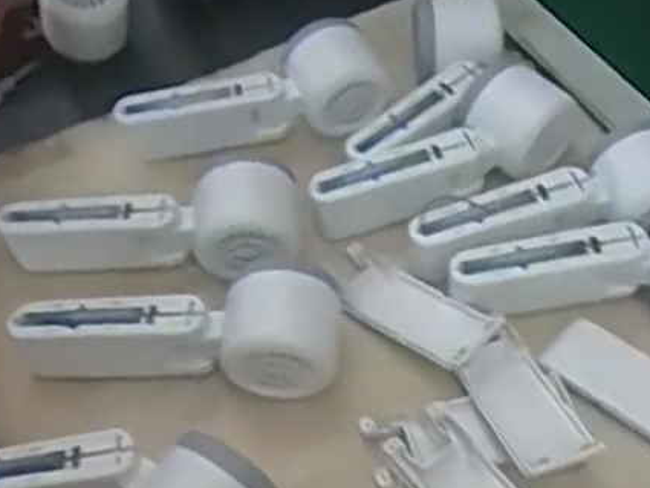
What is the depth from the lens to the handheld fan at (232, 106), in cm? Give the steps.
Edges: (138, 152), (378, 58)
Actual size parallel to the image plane ≈ 16.0 cm
Apparent size = √((378 − 138)² + (152 − 58)²) = 258 px
Focal length ≈ 950 px
Distance from the camera = focal length × actual size / apparent size = 950 × 16.0 / 258 = 58.9 cm
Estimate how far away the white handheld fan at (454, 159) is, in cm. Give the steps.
Edges: (314, 214), (572, 99)
Actual size parallel to the image plane ≈ 16.6 cm
Apparent size = √((572 − 314)² + (214 − 99)²) = 282 px
Distance from the camera = focal length × actual size / apparent size = 950 × 16.6 / 282 = 55.9 cm
